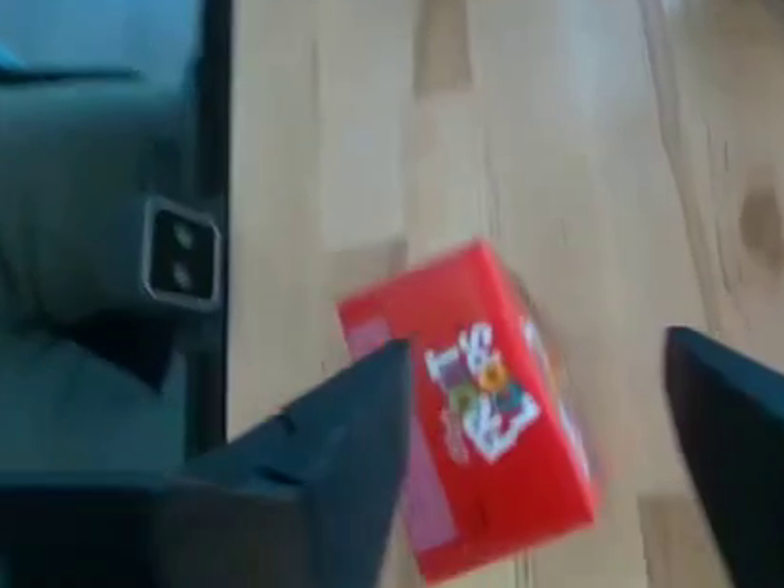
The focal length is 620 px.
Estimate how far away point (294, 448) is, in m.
0.065
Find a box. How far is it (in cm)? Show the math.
Position in the image: (495, 472)
Opposite edges: (411, 271), (518, 550)
Apparent size = √((518 - 411)² + (550 - 271)²) = 299 px
True size ≈ 6.7 cm
Distance = focal length × true size / apparent size = 620 × 6.7 / 299 = 13.9 cm
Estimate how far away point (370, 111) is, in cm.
31.2
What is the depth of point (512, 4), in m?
0.309
